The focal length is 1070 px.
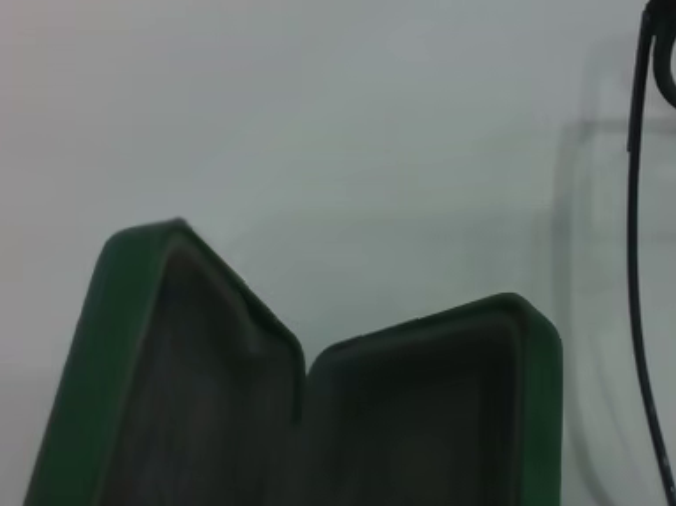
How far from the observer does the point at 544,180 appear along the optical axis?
29.7 centimetres

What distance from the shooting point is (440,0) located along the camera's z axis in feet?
1.10

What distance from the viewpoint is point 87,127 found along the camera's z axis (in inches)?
12.66

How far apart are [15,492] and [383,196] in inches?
4.80

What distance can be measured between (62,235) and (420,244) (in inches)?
3.86

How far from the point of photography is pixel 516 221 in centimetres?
29.0

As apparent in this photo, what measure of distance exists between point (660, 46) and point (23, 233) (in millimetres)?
178

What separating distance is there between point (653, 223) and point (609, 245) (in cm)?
1.4

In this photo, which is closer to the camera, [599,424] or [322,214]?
[599,424]

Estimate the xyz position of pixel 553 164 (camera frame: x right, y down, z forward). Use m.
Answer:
(0.060, -0.025, 0.299)

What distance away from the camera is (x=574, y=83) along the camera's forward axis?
31.4 cm

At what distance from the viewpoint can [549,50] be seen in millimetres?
322

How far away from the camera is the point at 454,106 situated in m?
0.31

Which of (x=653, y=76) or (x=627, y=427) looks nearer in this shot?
(x=627, y=427)

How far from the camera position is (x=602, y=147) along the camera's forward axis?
0.30m

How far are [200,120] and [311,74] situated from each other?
0.117 feet

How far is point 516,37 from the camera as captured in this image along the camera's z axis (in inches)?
12.83

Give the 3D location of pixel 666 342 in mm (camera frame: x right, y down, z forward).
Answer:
(83, 23, 266)

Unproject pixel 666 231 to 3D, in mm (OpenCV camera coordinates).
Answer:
(88, -6, 283)

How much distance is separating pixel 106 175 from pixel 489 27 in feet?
0.40
